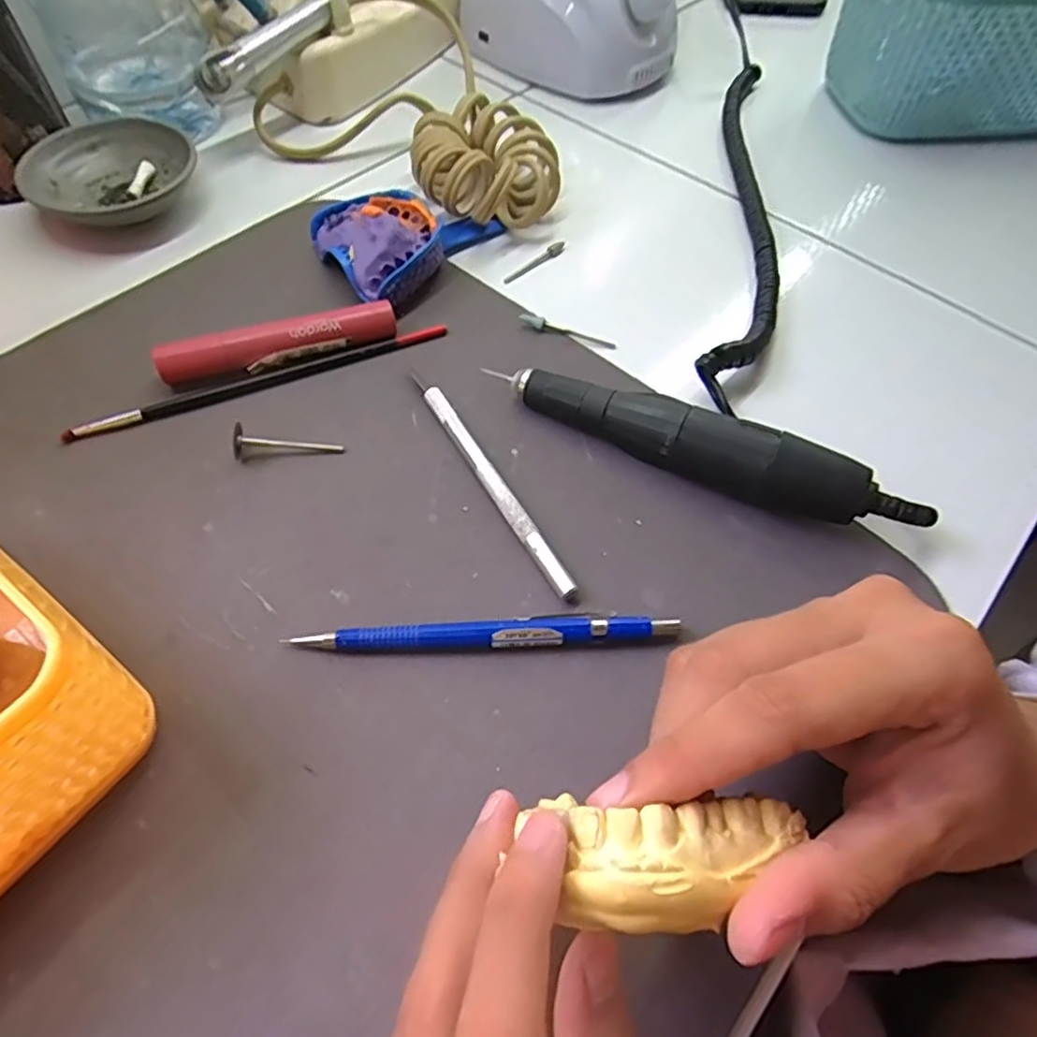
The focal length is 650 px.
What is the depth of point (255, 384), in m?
0.294
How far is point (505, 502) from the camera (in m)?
0.265
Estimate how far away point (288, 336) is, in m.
0.292
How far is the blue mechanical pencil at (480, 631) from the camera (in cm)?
23.1
